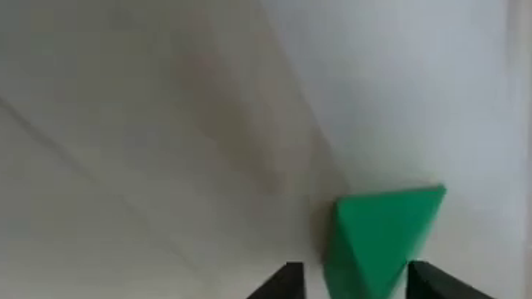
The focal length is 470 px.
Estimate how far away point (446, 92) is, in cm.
9.7
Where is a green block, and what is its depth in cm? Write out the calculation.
Pixel: (375, 261)
Opposite edges: (327, 235), (401, 276)
Apparent span = √((401 - 327)² + (276 - 235)²) = 85 px
Physical span ≈ 2.1 cm
Depth = focal length × physical span / apparent span = 470 × 2.1 / 85 = 11.6 cm
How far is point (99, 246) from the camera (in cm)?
10.7
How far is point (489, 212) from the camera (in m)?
0.134
